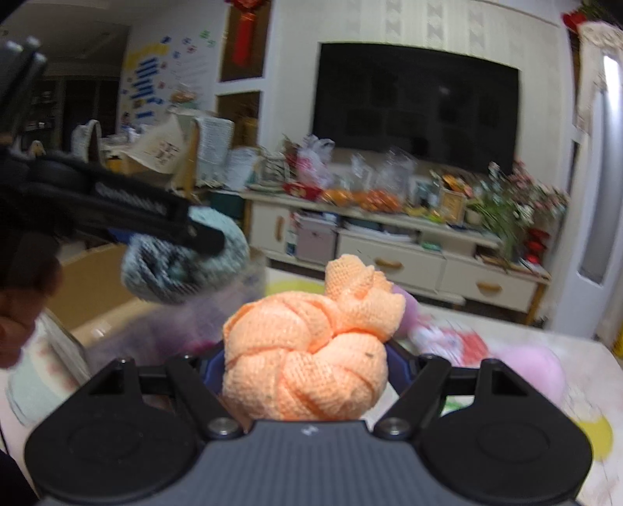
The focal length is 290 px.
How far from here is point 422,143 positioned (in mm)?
1292

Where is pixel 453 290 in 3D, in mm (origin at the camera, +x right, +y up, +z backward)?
(666, -84, -1254)

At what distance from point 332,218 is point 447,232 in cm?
53.7

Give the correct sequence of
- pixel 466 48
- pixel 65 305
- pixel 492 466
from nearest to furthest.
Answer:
1. pixel 492 466
2. pixel 65 305
3. pixel 466 48

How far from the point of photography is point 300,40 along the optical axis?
1327 millimetres

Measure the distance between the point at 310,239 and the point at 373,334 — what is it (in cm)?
130.4

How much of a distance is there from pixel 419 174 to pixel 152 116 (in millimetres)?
2103

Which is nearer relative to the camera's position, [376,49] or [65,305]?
[65,305]

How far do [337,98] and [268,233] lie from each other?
831 mm

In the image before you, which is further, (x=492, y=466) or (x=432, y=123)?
(x=432, y=123)

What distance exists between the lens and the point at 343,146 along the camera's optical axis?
4.714 feet

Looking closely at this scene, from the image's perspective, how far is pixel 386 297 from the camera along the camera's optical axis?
0.414 feet

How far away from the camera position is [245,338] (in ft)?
0.33

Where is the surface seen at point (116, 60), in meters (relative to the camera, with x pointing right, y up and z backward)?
(-2.589, 2.808, -2.388)

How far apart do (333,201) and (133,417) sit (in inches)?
52.53

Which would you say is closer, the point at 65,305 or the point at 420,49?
the point at 65,305

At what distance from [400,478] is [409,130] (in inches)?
60.58

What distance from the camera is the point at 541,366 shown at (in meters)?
0.22

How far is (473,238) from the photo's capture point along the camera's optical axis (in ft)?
3.79

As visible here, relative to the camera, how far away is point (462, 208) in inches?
49.19

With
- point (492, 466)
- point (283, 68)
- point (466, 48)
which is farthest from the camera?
point (283, 68)

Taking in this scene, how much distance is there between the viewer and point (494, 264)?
1.16 meters

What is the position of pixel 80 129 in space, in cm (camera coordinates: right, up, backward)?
(-130.3, 80.8, -109.6)
